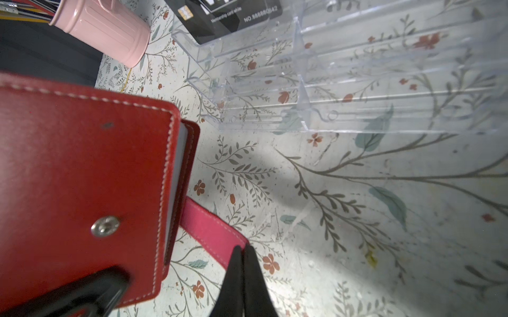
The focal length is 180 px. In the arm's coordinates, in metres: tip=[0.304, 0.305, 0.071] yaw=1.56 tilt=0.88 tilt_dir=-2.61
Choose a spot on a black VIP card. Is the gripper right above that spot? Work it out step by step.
Black VIP card: pixel (212, 19)
Where the gripper would land: (285, 240)
Gap right in the picture ≈ -0.028 m
Gap up in the picture ≈ 0.158 m
Picture right, in the arm's axes = (cos(yaw), sin(yaw)) = (cos(1.56), sin(1.56)) = (0.011, 1.000)
Picture up, in the arm's axes = (-sin(yaw), cos(yaw)) = (-1.000, 0.011)
Move = gap right · picture right + gap up · picture up = -0.028 · (0.011, 1.000) + 0.158 · (-1.000, 0.011) = (-0.158, -0.026) m
Target = tip + move = (0.304, 0.305) + (-0.158, -0.026) = (0.146, 0.279) m
Distance to move = √((-0.158)² + (-0.026)²) = 0.160 m
Lined up (within 0.02 m)? 0.160 ≥ 0.02, so no
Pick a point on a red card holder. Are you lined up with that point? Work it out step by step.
Red card holder: pixel (89, 142)
Where the gripper would land: (285, 240)
Gap right in the picture ≈ -0.023 m
Gap up in the picture ≈ 0.044 m
Picture right, in the arm's axes = (cos(yaw), sin(yaw)) = (cos(1.56), sin(1.56)) = (0.011, 1.000)
Picture up, in the arm's axes = (-sin(yaw), cos(yaw)) = (-1.000, 0.011)
Move = gap right · picture right + gap up · picture up = -0.023 · (0.011, 1.000) + 0.044 · (-1.000, 0.011) = (-0.044, -0.023) m
Target = tip + move = (0.304, 0.305) + (-0.044, -0.023) = (0.260, 0.282) m
Distance to move = √((-0.044)² + (-0.023)²) = 0.050 m
Lined up (within 0.02 m)? 0.050 ≥ 0.02, so no
